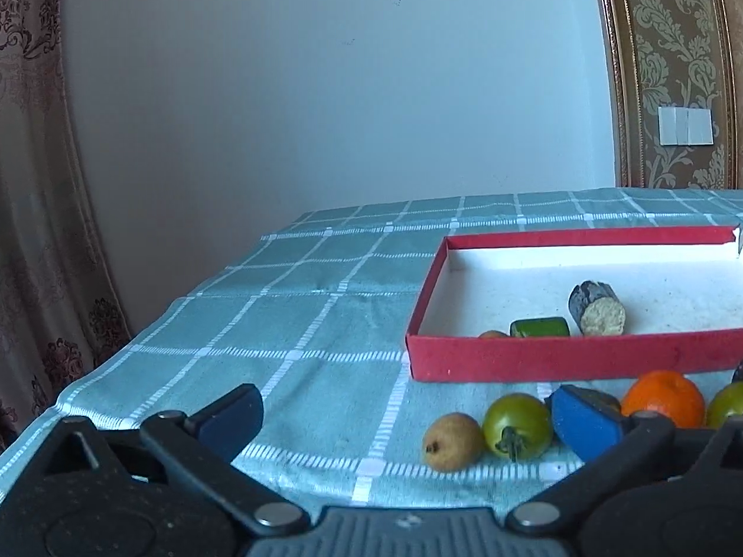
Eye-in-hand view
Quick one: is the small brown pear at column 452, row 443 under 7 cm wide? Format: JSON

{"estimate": true}

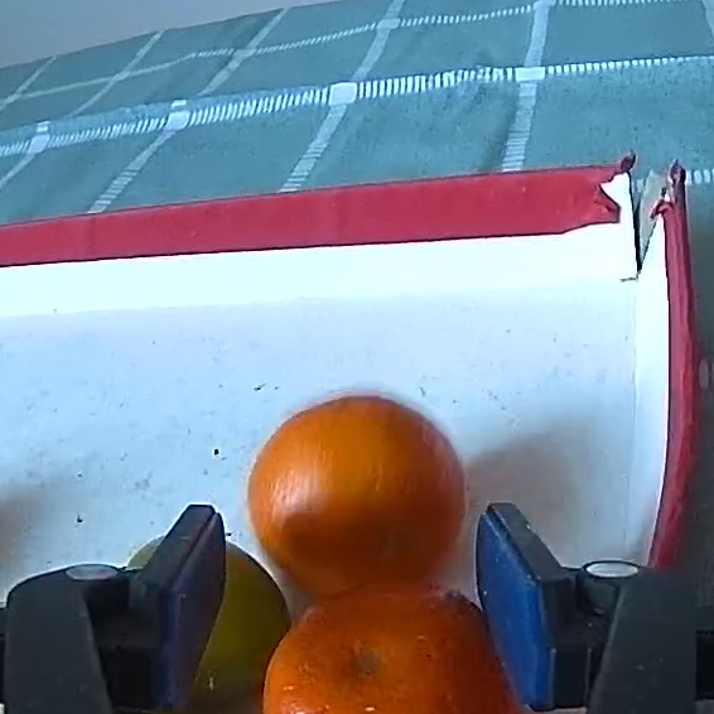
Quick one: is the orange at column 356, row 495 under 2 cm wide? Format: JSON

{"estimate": false}

